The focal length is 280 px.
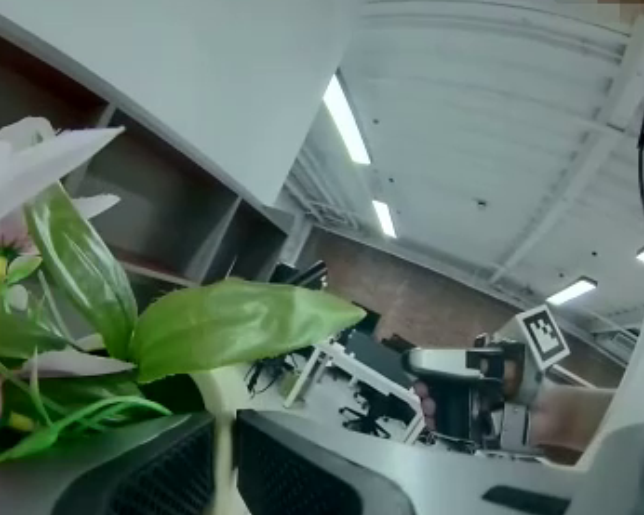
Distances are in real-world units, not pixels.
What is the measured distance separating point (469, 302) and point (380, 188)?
2.439 metres

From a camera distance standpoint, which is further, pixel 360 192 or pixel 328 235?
pixel 328 235

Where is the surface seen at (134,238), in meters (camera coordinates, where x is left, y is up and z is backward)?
(0.383, 0.044, -0.495)

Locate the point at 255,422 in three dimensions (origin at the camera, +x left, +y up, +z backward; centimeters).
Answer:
(2.0, -5.7, -8.7)

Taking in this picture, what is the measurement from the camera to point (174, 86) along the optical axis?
46.8 centimetres

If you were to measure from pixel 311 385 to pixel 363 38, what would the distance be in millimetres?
3207

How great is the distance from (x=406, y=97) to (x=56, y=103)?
8.407ft

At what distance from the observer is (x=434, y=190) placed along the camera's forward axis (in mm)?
3499

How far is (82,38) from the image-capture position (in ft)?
0.919

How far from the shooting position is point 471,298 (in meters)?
4.772

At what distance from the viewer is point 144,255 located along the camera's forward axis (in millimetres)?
518

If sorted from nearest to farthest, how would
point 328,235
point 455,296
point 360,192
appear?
point 360,192 → point 455,296 → point 328,235

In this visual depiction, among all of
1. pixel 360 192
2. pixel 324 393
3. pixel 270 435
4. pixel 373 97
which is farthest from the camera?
pixel 360 192

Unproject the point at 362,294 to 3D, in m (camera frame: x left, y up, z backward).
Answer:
(-0.734, -0.667, -5.273)

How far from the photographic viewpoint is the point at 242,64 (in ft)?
2.009

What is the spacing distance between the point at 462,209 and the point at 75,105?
3.924 m

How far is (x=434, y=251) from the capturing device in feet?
16.482

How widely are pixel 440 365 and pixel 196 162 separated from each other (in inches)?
17.86

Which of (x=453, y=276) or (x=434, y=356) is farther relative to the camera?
(x=453, y=276)

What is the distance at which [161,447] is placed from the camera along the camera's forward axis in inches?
2.39

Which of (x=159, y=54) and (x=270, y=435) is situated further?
(x=159, y=54)

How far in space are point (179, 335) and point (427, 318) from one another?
5.216m

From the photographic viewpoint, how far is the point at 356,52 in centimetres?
200.9
